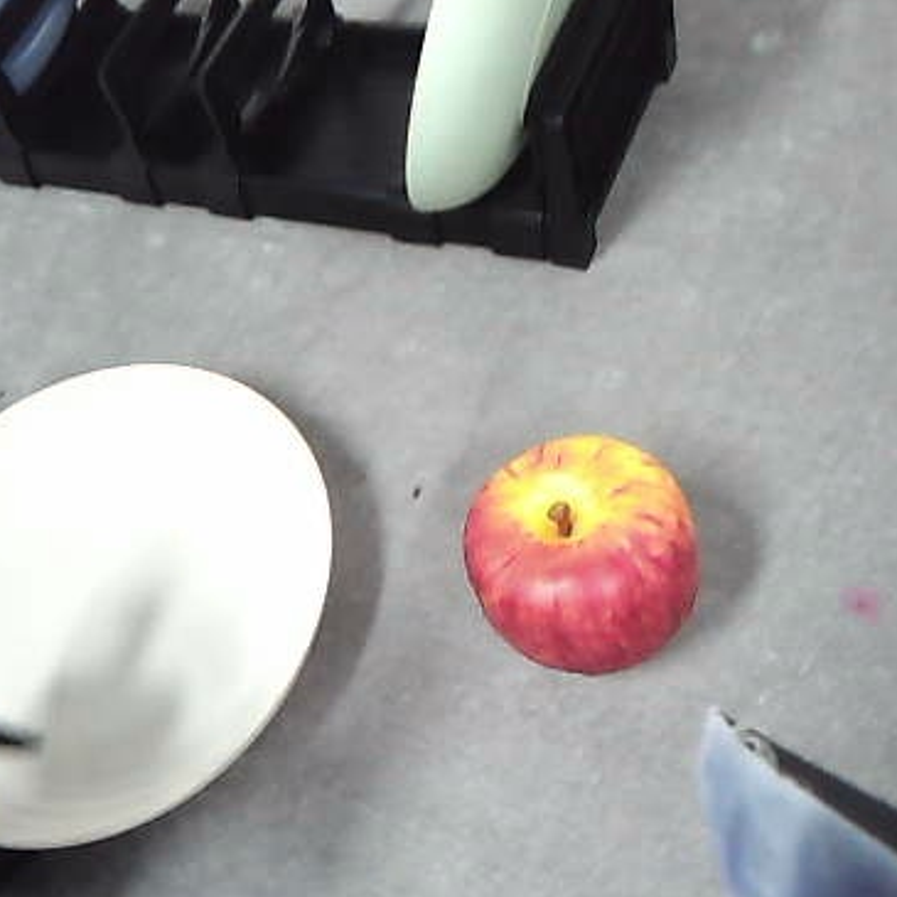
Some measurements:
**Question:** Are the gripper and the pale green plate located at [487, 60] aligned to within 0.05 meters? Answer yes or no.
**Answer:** no

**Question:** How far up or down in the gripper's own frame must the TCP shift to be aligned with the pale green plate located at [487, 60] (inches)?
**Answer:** 3.2 inches up

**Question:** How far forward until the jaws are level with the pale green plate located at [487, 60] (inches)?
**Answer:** 10.4 inches

